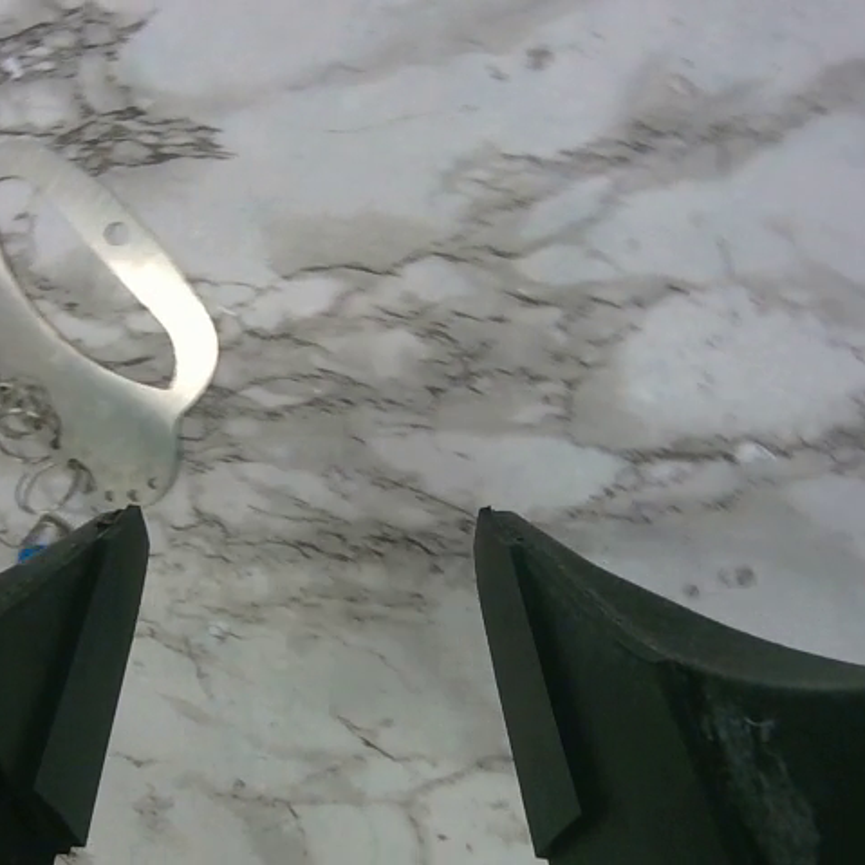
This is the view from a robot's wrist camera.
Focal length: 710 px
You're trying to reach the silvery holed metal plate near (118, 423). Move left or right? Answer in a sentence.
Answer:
The answer is left.
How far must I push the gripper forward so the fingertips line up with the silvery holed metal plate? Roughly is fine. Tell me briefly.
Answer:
Around 87mm to go.
